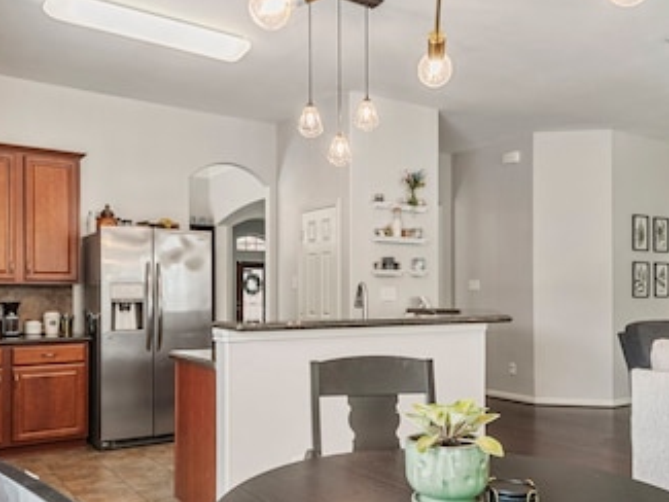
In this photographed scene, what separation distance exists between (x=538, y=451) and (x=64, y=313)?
158 inches

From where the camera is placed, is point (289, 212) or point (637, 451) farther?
point (289, 212)

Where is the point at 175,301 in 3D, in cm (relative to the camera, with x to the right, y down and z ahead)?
(-131, 43, 535)

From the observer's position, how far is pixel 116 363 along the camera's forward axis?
508 cm

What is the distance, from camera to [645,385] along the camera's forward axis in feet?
11.2

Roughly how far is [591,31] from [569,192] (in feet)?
9.46

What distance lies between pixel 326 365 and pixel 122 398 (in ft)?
11.1

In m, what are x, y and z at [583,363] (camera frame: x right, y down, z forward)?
(2.68, 1.22, 6.92)

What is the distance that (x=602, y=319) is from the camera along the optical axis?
22.6 ft

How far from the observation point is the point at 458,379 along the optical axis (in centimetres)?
404

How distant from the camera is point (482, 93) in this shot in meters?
5.82

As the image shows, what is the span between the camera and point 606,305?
6901 millimetres

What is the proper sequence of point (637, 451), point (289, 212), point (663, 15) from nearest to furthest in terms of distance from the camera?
point (637, 451)
point (663, 15)
point (289, 212)

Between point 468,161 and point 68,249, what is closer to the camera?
point 68,249

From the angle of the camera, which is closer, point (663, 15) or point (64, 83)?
point (663, 15)

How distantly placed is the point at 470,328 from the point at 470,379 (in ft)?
1.08

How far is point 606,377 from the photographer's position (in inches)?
269

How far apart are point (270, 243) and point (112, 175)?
1.77 metres

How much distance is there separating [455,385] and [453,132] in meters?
3.91

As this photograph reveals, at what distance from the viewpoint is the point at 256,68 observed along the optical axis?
5116 millimetres

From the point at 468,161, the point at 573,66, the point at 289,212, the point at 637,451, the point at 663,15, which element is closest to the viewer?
the point at 637,451

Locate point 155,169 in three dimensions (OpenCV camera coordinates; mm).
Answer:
(-1643, -733, 6011)

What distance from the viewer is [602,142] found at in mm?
7055
